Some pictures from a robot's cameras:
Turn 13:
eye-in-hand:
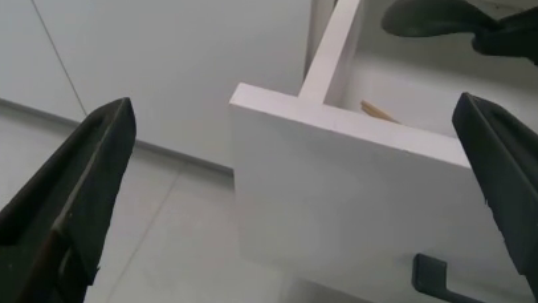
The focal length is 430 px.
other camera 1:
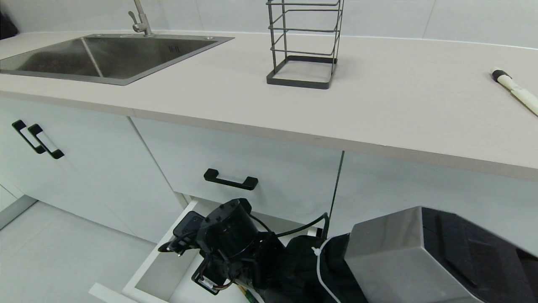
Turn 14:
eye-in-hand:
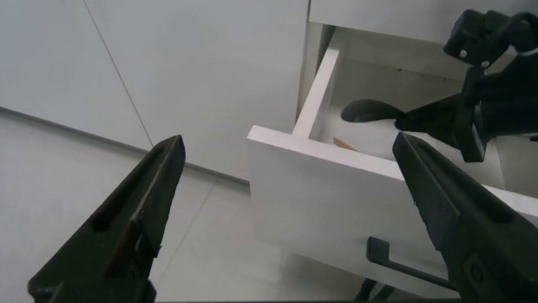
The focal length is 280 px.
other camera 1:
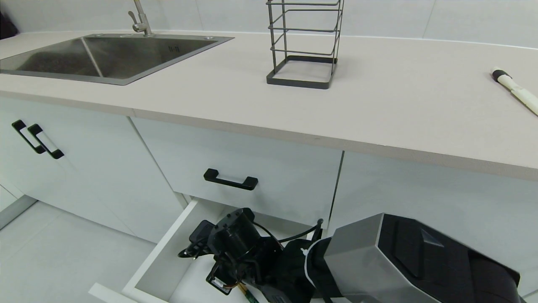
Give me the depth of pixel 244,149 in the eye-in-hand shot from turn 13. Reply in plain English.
Pixel 244,149 in the eye-in-hand shot from turn 13 has a depth from the camera of 10.6 in.
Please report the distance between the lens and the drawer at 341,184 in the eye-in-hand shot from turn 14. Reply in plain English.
Along the camera's viewing axis, the drawer at 341,184 in the eye-in-hand shot from turn 14 is 9.8 in out.
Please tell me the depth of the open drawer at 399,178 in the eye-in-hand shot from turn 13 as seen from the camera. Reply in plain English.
By my estimate, the open drawer at 399,178 in the eye-in-hand shot from turn 13 is 9.7 in from the camera.
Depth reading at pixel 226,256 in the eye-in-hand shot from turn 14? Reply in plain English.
Measured from the camera, pixel 226,256 in the eye-in-hand shot from turn 14 is 27.0 in away.
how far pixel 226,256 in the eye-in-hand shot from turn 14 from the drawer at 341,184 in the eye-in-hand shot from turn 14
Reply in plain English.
Measured point to point, pixel 226,256 in the eye-in-hand shot from turn 14 and the drawer at 341,184 in the eye-in-hand shot from turn 14 are 20.5 in apart.
